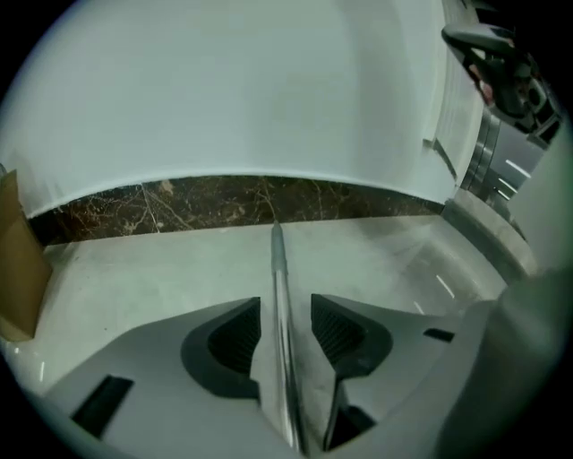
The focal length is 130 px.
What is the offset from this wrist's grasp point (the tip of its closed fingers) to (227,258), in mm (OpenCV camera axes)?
(-86, -15, 56)

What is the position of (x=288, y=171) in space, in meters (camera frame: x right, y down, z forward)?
(0.002, -0.091, 0.203)

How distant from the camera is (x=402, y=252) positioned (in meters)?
0.24

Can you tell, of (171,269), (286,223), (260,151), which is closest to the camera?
(171,269)

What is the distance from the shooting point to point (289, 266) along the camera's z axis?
176 mm

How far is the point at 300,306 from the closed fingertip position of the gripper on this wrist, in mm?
47

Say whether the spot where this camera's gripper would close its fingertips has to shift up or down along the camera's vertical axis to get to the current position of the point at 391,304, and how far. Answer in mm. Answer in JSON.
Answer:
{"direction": "down", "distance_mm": 52}

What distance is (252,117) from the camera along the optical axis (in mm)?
139

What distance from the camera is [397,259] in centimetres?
21.7

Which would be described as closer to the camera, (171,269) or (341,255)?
(171,269)

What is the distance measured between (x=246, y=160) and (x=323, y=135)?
12.7cm

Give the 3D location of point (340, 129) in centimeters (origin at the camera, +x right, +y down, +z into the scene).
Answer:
(8.8, -16.6, 18.6)

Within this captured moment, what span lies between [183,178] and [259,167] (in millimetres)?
107

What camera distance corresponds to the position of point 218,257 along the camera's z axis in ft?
0.54

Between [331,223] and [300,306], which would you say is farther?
[331,223]

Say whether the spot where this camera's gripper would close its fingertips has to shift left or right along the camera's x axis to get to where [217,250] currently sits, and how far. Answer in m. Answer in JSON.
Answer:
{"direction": "left", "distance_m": 0.104}

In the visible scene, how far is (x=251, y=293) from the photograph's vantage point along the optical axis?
0.453 feet

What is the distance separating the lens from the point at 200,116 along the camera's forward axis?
0.12m

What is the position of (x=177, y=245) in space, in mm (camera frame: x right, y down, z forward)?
(-158, 23, 162)

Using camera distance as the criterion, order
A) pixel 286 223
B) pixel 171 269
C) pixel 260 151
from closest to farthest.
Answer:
pixel 171 269 < pixel 260 151 < pixel 286 223

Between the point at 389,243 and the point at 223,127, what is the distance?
0.36 metres

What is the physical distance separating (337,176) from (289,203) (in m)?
0.11

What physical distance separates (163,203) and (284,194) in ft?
0.61

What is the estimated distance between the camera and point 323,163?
0.22 metres

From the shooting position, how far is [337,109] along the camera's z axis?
0.16m

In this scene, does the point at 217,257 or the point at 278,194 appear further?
the point at 278,194

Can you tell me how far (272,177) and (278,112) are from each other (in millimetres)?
92
